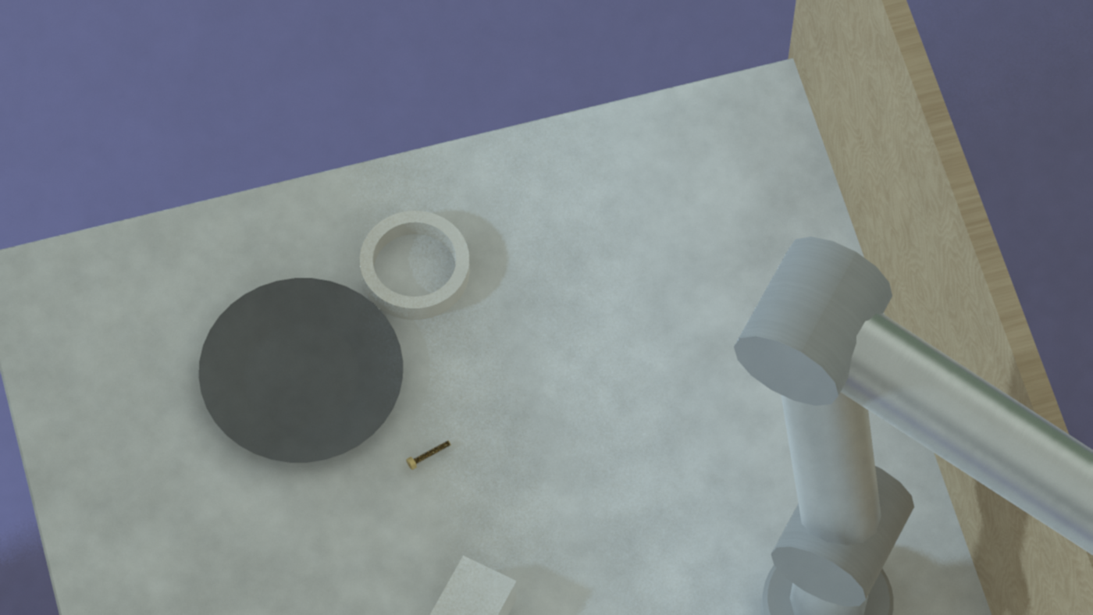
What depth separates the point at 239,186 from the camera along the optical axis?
14.706 feet

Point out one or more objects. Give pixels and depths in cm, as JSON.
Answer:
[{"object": "plate", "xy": [300, 370], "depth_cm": 343.5}]

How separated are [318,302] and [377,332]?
6.3 cm

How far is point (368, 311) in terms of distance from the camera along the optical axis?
11.314ft

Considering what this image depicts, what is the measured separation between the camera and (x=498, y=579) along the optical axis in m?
3.31

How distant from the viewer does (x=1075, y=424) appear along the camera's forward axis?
435.9 cm

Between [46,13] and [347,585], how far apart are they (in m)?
1.44

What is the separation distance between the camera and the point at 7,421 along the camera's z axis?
14.257 feet

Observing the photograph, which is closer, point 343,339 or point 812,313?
point 812,313

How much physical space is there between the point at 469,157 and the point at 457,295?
15.0 cm

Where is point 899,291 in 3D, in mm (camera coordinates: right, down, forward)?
(314, -14, 3387)

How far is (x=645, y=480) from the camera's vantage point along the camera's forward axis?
3396 mm

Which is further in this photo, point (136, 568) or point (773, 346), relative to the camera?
point (136, 568)

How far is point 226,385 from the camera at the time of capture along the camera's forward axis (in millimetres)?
3420

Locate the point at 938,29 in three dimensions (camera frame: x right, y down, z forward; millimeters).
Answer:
(473, -335, 4588)

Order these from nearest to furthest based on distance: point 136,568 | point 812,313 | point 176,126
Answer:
point 812,313
point 136,568
point 176,126

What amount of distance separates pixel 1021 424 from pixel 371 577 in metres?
0.72

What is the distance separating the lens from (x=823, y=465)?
300.4 centimetres
